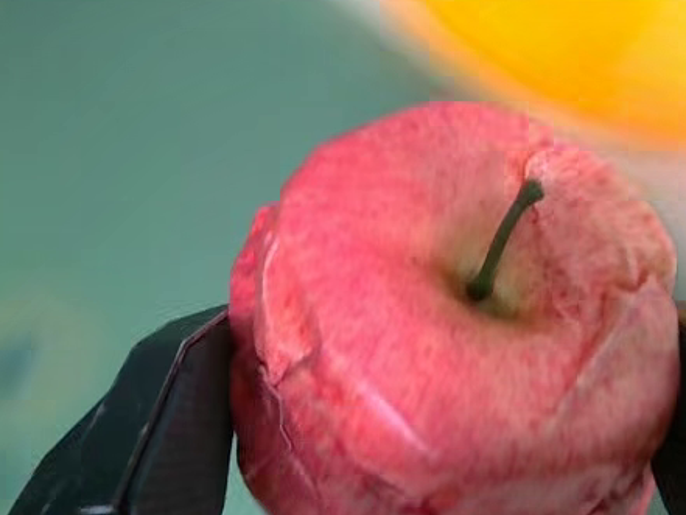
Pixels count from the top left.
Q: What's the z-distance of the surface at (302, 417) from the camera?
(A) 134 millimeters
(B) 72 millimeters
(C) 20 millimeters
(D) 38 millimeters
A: B
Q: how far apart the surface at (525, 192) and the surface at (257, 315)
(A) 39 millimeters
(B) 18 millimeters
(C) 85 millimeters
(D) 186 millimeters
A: A
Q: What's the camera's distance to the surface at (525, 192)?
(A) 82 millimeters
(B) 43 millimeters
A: A
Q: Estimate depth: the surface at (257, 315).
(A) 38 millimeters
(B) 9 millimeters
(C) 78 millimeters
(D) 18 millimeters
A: C
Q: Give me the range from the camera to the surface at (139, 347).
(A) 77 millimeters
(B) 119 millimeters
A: A
